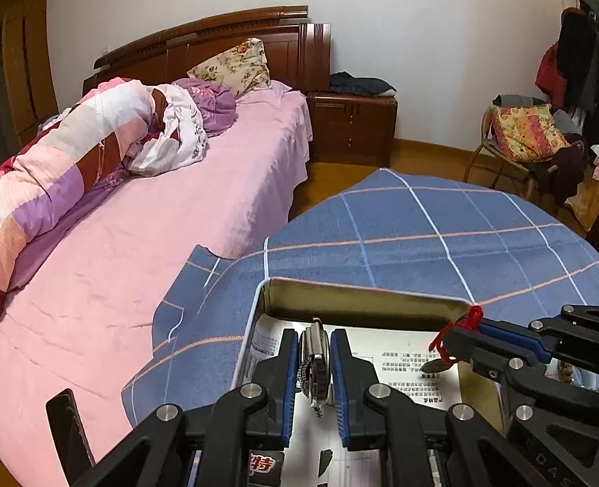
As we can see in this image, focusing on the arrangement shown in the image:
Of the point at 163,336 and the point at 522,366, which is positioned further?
the point at 163,336

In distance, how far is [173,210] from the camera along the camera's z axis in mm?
597

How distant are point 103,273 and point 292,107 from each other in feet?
3.856

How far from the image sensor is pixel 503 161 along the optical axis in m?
1.031

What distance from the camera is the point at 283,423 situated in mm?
66

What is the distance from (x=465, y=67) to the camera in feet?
4.741

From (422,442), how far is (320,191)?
1464 mm

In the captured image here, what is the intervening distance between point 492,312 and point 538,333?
0.126 metres

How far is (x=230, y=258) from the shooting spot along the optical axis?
50.1cm

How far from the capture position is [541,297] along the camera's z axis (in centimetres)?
20.7

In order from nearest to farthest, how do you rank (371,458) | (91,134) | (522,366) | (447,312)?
1. (522,366)
2. (371,458)
3. (447,312)
4. (91,134)

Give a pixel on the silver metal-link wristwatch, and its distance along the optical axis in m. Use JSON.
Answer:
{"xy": [316, 365], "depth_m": 0.099}

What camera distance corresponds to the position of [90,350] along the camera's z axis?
1.057ft

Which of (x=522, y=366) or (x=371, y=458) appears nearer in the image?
(x=522, y=366)

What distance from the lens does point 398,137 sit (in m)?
1.930

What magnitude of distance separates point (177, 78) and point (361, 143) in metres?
1.325

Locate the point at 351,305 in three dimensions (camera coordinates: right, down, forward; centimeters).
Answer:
(3.5, 4.2, 18.2)

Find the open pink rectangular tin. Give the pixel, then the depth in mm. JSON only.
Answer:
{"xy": [356, 300], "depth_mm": 179}

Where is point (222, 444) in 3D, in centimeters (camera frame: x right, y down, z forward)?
(-2.0, 4.9, 5.3)
